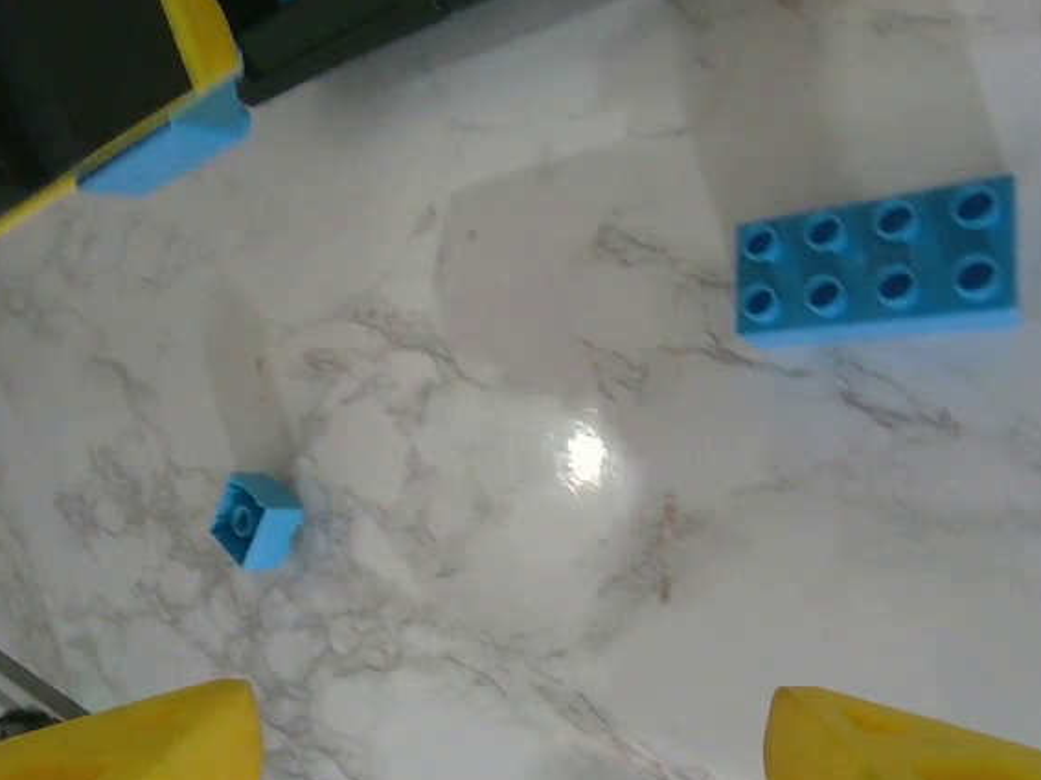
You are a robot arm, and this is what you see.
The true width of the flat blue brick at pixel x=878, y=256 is 3.2 centimetres.
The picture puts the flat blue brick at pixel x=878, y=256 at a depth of 17.5 centimetres.
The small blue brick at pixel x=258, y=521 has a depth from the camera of 30.7 centimetres.
